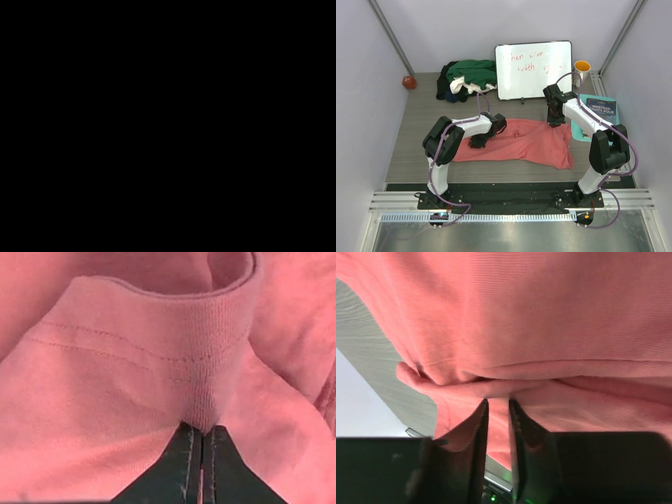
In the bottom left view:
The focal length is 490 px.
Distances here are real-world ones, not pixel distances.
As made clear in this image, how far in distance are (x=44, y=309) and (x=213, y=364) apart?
0.344 ft

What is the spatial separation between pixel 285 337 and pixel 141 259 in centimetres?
7.1

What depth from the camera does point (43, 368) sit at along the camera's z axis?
19.8 cm

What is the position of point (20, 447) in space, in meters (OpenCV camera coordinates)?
(-0.061, 0.029, 0.210)

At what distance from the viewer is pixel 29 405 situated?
0.670 ft

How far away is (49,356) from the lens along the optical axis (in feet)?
0.644

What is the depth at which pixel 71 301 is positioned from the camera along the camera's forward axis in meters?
0.184

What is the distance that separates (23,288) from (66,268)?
0.80 inches

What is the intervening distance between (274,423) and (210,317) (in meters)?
0.101

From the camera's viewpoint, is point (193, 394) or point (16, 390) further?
point (16, 390)

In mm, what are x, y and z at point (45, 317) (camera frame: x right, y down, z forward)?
(-47, -24, 195)

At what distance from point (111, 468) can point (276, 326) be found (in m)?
0.093

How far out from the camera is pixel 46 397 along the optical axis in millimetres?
201

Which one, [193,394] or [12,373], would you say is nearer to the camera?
[193,394]

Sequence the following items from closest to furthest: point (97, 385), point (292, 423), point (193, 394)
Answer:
point (193, 394) → point (97, 385) → point (292, 423)

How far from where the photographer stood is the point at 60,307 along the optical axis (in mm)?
190

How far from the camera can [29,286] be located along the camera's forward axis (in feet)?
0.680

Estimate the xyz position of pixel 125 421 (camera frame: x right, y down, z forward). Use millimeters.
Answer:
(-16, 17, 194)

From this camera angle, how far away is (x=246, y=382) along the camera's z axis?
0.699ft

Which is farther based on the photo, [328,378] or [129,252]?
[328,378]

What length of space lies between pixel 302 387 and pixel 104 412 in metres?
0.094

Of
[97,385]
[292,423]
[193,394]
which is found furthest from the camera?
[292,423]

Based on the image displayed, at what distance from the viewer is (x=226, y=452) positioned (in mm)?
113
